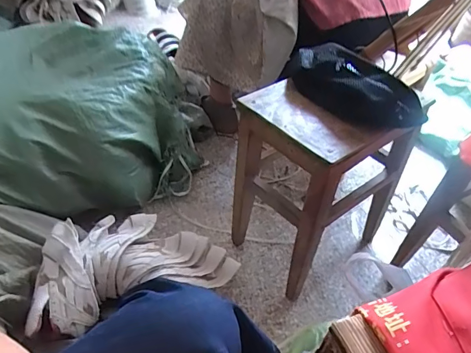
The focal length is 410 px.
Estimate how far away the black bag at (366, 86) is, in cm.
75.1
